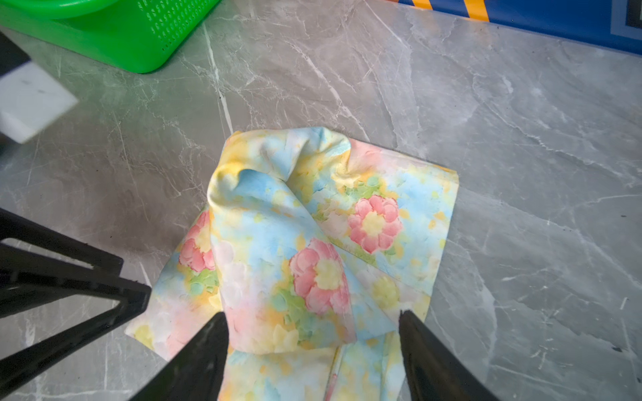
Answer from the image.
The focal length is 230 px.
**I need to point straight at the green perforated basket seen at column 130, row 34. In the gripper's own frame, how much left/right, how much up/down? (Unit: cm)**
Left: 20.3 cm / up: 12.6 cm.

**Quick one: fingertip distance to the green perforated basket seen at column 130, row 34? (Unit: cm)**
Around 33.0 cm.

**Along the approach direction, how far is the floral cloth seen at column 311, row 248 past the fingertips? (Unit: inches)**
Around 2.3 in.

